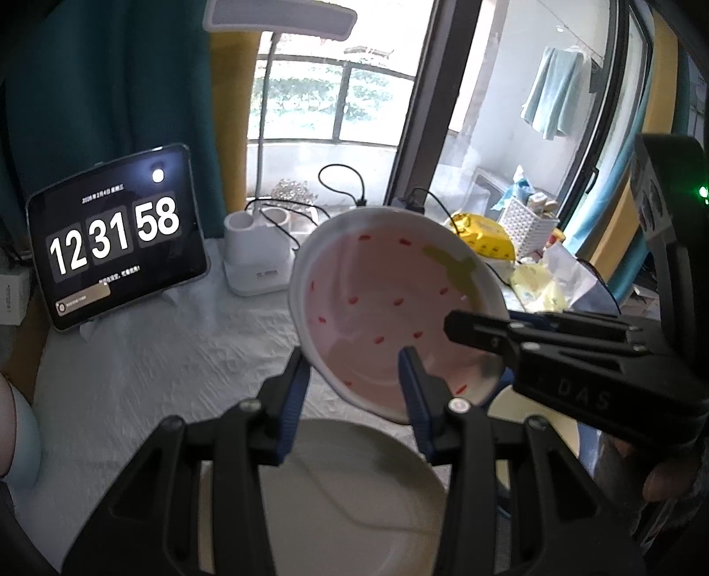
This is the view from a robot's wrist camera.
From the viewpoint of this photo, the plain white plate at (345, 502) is 17.8 cm away.
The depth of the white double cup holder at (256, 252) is 33.6 cm.
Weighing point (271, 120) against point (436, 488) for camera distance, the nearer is point (436, 488).
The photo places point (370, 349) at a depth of 16.0 cm.
